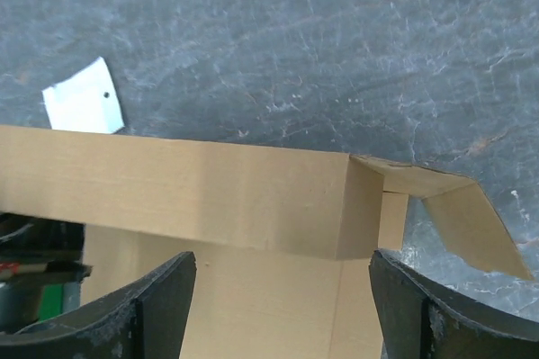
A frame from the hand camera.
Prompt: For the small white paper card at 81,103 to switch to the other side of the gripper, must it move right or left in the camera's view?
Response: right

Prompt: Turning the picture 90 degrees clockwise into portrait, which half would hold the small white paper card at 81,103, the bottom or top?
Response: top

